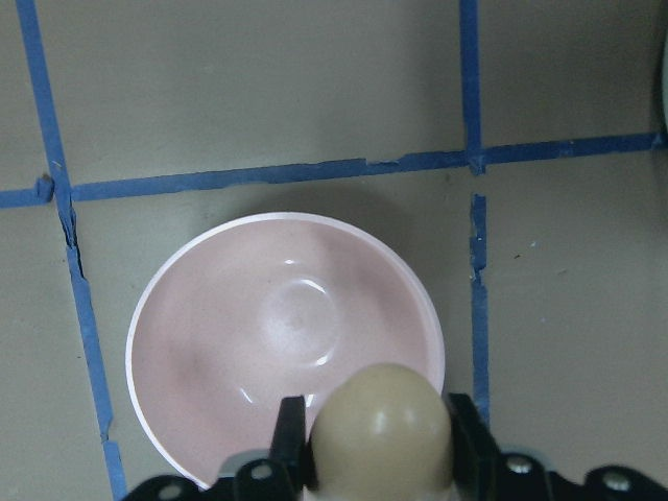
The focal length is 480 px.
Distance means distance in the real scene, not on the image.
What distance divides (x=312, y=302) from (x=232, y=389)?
6.9 centimetres

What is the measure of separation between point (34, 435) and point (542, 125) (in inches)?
14.21

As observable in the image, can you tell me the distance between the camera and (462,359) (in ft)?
0.983

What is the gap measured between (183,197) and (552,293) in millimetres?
226

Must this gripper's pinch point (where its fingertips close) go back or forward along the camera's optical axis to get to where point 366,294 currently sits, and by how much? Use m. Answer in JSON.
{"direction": "forward", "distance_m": 0.113}

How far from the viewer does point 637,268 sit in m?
0.290

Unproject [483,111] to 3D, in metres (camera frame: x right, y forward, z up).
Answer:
(0.082, 0.271, 0.079)

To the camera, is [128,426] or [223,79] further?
[128,426]

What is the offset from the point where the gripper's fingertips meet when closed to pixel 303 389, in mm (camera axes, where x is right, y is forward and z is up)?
(-32, 128, -24)

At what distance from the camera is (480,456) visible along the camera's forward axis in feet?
0.392

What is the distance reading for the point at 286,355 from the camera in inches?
11.33

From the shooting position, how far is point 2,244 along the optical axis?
281 mm

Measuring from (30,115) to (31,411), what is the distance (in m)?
0.180

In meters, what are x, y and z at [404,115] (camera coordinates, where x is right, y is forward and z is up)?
(0.038, 0.271, 0.077)

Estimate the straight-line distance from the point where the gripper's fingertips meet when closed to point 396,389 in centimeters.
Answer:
2.8

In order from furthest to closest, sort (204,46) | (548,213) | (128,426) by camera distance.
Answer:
1. (128,426)
2. (548,213)
3. (204,46)

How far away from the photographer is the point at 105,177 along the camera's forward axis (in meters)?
0.275

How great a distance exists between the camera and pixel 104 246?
282 mm

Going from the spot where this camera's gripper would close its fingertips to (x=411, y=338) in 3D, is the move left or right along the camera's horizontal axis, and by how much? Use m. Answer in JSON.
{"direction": "right", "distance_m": 0.026}

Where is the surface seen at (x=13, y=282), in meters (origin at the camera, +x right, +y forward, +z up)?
(-0.191, 0.285, -0.018)

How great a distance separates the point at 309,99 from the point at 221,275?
0.108 meters

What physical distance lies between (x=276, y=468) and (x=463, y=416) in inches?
2.27

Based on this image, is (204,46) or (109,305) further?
(109,305)

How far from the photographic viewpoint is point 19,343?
0.293 metres

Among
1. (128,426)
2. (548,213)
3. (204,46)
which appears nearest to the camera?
(204,46)

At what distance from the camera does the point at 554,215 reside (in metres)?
0.283
